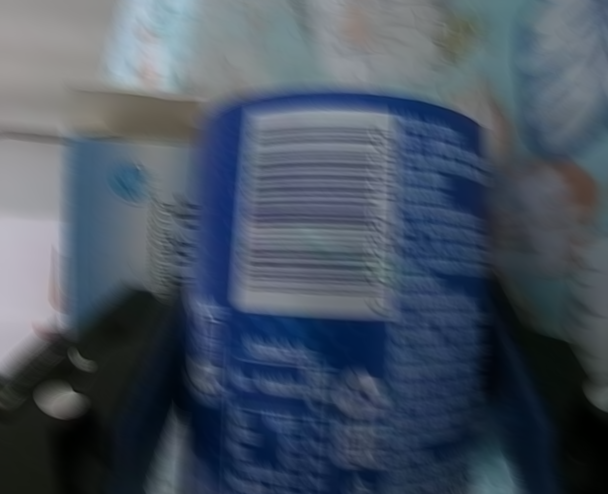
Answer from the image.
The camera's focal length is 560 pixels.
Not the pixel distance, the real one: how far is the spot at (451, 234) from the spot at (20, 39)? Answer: About 155.3 centimetres.
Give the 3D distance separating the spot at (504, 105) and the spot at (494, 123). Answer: About 0.5 centimetres.
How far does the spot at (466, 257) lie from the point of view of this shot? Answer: About 9.3 centimetres.
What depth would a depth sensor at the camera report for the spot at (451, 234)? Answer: About 9.1 centimetres.
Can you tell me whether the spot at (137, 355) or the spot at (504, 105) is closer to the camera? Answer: The spot at (137, 355).
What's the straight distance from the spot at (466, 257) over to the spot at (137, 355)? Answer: About 5.8 centimetres.
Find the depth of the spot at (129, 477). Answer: About 7.5 centimetres.
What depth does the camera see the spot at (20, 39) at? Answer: About 130.4 centimetres.
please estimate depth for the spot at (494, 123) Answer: About 12.2 centimetres.
